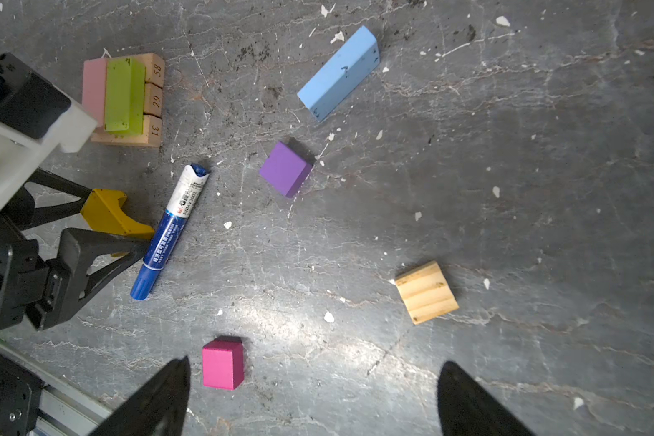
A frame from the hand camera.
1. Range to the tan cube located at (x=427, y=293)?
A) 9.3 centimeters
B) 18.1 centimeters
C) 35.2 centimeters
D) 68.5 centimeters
B
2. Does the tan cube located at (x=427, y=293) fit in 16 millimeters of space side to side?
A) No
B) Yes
A
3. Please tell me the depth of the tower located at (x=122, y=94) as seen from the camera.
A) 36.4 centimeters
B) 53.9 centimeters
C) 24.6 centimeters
C
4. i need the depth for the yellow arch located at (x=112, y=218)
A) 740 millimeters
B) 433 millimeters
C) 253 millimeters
C
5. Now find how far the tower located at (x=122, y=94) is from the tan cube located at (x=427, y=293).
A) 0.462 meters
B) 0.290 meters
B
